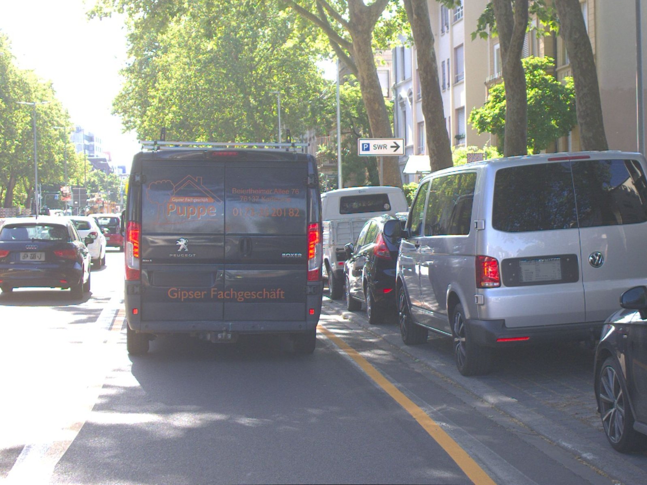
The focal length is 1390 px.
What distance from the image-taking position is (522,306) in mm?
11791

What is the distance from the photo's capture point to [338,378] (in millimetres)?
12830

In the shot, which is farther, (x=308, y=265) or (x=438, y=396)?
(x=308, y=265)

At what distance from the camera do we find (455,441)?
9377mm

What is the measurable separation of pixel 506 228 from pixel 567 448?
317 centimetres

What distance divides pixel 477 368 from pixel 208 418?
281 centimetres

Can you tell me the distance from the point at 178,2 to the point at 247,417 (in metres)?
24.9

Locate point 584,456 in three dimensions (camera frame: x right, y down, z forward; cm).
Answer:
(163, 133, 863)

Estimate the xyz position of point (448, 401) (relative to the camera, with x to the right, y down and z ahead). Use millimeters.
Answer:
(1012, 1285, 11251)

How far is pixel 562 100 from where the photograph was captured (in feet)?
150

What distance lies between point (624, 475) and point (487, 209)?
4.21 meters

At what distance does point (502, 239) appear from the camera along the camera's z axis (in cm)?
1181

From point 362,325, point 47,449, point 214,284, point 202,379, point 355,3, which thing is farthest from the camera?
point 355,3

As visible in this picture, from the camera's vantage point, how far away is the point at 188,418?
406 inches

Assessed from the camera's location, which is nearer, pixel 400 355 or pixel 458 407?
pixel 458 407

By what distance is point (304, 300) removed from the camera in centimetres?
1380

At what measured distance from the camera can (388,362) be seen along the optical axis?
46.8 feet

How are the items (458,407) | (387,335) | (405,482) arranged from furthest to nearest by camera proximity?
(387,335)
(458,407)
(405,482)

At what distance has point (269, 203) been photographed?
13743 mm

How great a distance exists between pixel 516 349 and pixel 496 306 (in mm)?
402

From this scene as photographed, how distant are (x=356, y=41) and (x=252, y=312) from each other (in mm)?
24368

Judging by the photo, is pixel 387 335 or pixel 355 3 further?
pixel 355 3

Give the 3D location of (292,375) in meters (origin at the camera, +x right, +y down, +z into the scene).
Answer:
(-0.29, 1.26, 13.18)
